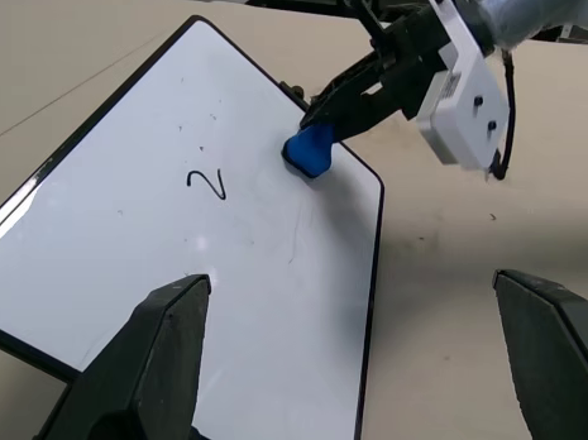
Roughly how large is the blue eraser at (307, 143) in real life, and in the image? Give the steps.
Physical size ~ 3.1 cm
Edges: (305, 173), (309, 126)
Size in the image = sqrt((309 - 305)**2 + (173 - 126)**2) = 47 px
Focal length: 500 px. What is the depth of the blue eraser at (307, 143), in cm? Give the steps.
Distance = focal length * physical size / size in the image = 500 * 3.1 / 47 = 33.0 cm
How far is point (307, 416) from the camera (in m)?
0.247
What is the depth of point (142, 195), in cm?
23.9
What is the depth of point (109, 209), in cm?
22.1
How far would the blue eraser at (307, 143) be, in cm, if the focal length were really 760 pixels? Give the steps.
Distance = focal length * physical size / size in the image = 760 * 3.1 / 47 = 50.1 cm
